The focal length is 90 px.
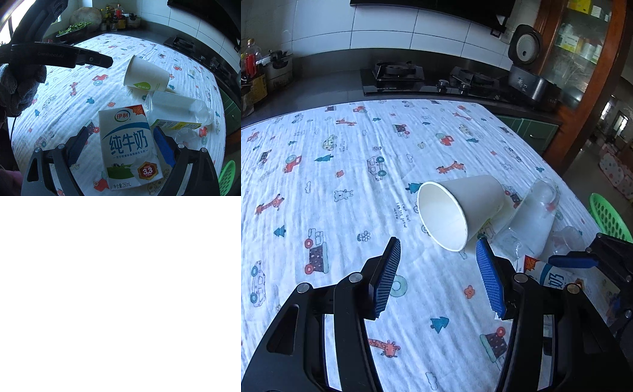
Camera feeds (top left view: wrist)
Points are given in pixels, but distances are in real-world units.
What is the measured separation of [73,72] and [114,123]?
22.6 cm

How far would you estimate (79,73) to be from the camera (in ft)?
0.807

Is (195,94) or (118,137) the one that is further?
(195,94)

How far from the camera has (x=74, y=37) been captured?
0.491 metres

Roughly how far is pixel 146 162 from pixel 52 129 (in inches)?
7.02

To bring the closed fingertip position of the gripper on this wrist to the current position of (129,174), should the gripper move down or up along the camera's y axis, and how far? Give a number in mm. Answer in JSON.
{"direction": "down", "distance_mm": 46}

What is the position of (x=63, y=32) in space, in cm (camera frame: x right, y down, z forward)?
(-44.2, -54.9, 46.3)

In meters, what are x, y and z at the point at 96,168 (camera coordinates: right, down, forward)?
(-0.036, 0.100, 0.113)

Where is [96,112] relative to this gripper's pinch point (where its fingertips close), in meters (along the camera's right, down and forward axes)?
(-0.046, -0.018, 0.041)

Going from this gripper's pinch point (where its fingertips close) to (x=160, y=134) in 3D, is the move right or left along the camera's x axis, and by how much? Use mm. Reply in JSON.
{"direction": "right", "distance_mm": 45}

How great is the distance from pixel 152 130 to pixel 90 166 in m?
0.118

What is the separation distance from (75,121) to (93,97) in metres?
0.065

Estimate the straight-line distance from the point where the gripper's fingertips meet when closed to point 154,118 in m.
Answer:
0.069

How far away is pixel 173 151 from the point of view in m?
0.065

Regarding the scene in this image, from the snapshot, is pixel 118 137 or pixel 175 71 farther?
pixel 175 71

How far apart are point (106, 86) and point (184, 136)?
19.9cm

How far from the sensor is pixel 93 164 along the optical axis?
0.117m

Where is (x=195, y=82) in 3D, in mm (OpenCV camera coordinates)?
(261, -68, 234)

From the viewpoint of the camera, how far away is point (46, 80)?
238mm

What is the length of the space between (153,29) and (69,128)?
1149 millimetres

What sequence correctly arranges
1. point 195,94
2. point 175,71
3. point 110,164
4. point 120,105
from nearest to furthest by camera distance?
1. point 110,164
2. point 120,105
3. point 195,94
4. point 175,71

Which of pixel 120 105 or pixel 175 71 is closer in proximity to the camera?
pixel 120 105

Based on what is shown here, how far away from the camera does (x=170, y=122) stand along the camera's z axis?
0.124 metres

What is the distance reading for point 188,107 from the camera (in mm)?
173

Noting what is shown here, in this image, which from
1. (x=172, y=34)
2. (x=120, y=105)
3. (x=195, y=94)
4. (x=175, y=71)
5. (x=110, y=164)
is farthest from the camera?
(x=172, y=34)

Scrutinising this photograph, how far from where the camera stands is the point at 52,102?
0.603ft

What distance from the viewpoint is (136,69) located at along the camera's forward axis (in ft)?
0.524
